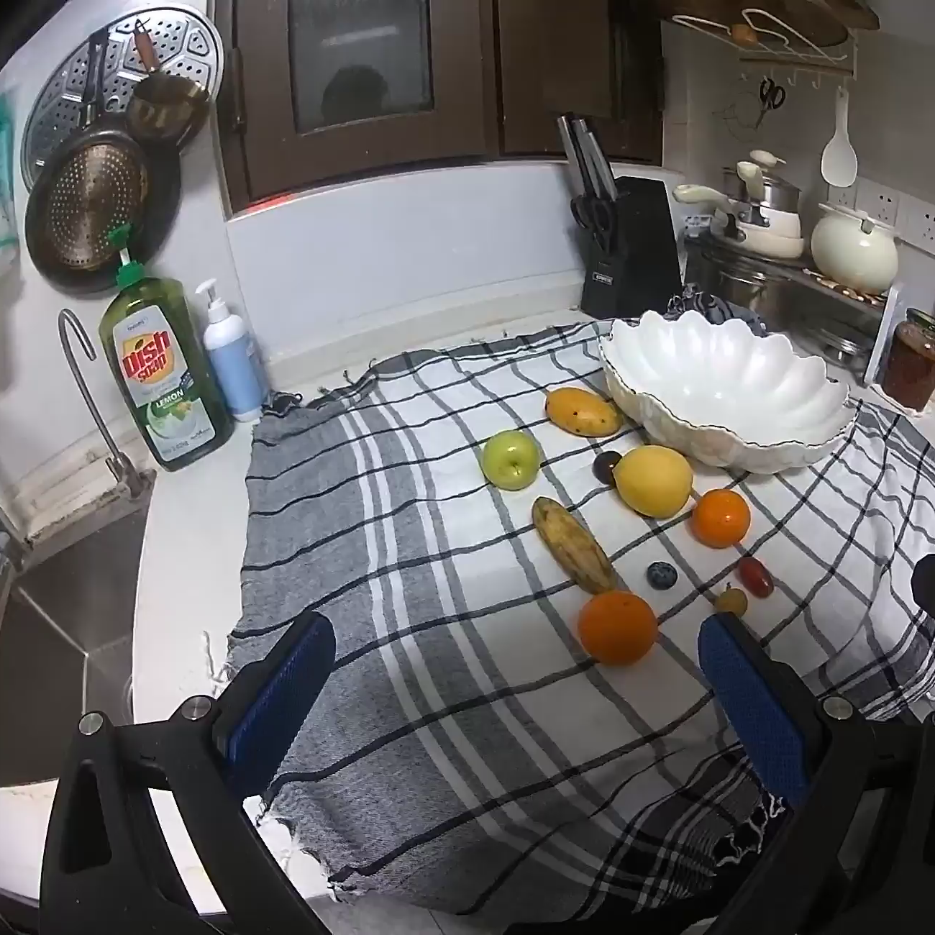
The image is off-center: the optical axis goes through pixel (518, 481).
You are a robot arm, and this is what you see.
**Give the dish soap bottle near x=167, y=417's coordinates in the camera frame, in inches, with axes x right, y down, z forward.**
(-15.4, -3.2, 15.0)

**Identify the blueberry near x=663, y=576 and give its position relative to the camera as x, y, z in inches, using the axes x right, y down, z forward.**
(4.0, 2.4, 11.4)

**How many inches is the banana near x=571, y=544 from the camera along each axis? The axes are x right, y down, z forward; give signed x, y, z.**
(1.5, 1.5, 11.8)

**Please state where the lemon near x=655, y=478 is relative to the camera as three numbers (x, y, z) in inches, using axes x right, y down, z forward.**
(4.1, -0.3, 12.5)

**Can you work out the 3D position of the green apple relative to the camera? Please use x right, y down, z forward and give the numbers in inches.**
(-0.2, -1.0, 13.9)

